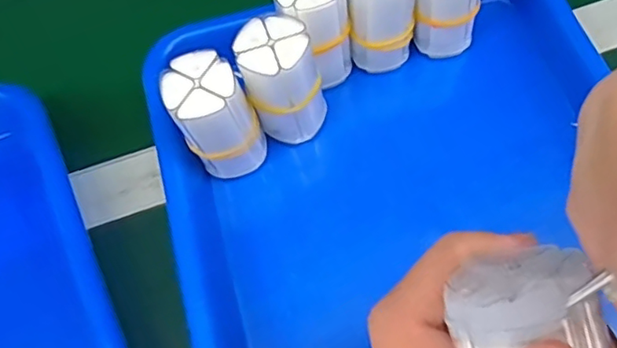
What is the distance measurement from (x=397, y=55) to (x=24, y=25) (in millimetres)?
571

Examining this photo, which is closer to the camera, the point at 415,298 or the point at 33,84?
the point at 415,298

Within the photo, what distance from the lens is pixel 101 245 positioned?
0.353 metres

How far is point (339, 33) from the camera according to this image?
31.7cm

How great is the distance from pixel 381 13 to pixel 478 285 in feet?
0.671

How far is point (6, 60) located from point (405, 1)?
0.601 m

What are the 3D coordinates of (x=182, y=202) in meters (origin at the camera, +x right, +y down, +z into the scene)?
(-0.061, 0.014, 0.300)

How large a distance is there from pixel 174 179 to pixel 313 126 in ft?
0.264

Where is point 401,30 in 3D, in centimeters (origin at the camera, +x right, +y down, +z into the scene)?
(5.3, -8.1, 32.2)

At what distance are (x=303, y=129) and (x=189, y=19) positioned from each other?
564 mm

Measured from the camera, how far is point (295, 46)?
27.9cm

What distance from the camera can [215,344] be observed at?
27.0 cm

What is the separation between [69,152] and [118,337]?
20.77 inches

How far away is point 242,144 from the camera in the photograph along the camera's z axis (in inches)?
11.91

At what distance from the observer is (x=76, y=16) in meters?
0.766

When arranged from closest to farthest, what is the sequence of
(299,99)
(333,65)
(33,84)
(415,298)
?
(415,298), (299,99), (333,65), (33,84)

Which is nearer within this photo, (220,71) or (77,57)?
(220,71)

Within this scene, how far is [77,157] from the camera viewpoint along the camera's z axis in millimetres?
775

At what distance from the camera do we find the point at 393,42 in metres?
0.328

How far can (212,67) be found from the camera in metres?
0.278

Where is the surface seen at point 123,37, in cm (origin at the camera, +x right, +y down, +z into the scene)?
(-23.7, -17.8, 79.6)

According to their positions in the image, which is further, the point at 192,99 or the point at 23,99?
the point at 23,99

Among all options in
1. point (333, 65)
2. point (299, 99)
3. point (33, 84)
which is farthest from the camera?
point (33, 84)
